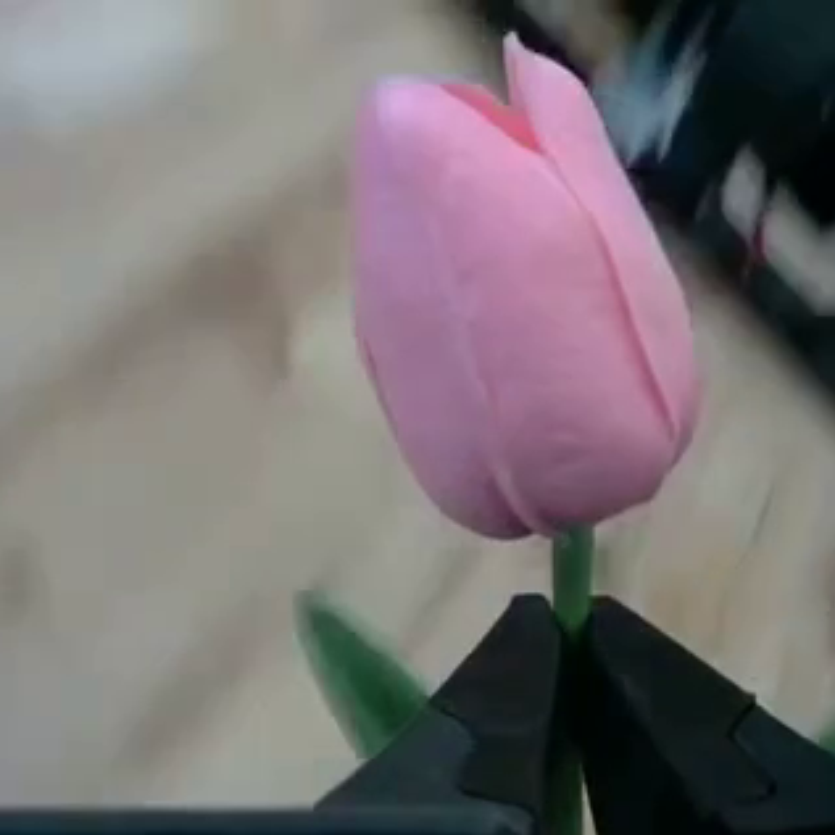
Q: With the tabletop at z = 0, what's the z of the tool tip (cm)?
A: around 21.8 centimetres
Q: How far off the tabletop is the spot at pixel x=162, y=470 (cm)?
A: around 0.0 centimetres
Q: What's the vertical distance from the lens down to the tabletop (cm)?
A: around 29.9 centimetres
